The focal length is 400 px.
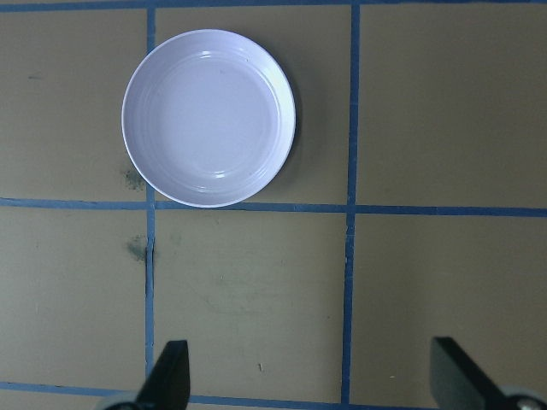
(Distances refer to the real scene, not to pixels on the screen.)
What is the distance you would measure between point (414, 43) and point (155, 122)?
0.312 meters

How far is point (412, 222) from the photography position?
0.457 metres

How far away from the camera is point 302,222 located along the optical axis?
0.467 meters

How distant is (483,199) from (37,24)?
0.573 metres

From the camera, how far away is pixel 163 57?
452mm

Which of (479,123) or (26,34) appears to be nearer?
(479,123)

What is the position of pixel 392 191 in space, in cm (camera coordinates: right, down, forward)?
(13.2, -1.3, 45.7)

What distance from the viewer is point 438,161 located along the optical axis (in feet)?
1.482

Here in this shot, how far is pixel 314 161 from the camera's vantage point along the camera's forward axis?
46.3 cm

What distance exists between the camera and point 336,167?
461mm

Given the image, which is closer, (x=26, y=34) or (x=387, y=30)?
(x=387, y=30)

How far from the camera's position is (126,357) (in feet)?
1.613

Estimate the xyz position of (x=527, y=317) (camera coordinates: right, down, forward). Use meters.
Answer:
(0.286, 0.132, 0.451)

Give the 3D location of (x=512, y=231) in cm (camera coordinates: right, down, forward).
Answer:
(26.6, 3.2, 44.8)

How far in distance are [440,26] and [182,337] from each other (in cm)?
47.5

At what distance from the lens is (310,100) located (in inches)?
18.12

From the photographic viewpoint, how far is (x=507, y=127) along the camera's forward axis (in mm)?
444

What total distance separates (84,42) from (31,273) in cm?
29.6

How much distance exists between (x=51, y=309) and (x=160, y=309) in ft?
0.464

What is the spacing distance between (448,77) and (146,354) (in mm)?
487
